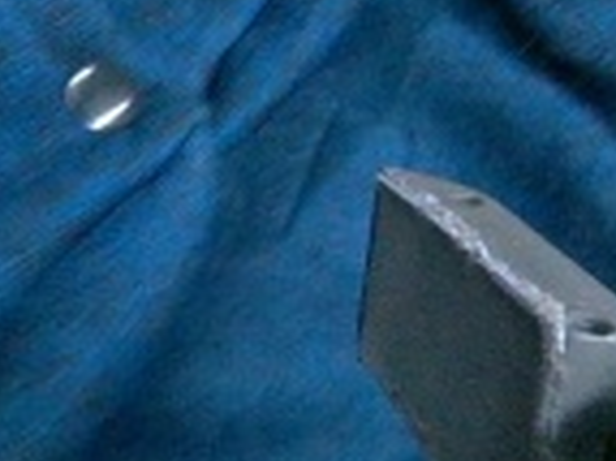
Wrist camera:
[request] What's the depth to pixel [247, 450]? Measure in centimetres. Answer in a sentence.
[reply] It's about 14.7 cm away.
[request] What's the depth of pixel [28, 381] in this frame? Measure in centimetres. Tell me briefly.
[reply] Depth: 12.0 cm.
[request] i need the depth for pixel [506, 122]
Measure in centimetres. Tell me briefly.
[reply] Looks like 19.7 cm.
[request] distance pixel [226, 277] and pixel [183, 71]
Measure in centimetres. Tell me briefly.
[reply] Best guess: 3.7 cm.
[request] Estimate depth: pixel [484, 364]. Measure in centimetres. Answer in a sentence.
[reply] The camera is 8.6 cm from pixel [484, 364].
[request] Please report the distance between the lens and pixel [183, 71]. Measure in centimetres. Answer in a sentence.
[reply] I'd say 16.5 cm.
[request] In this picture, how far from the camera is pixel [187, 355]? Measure in centimetres. Tell me briefly.
[reply] About 15.1 cm from the camera.
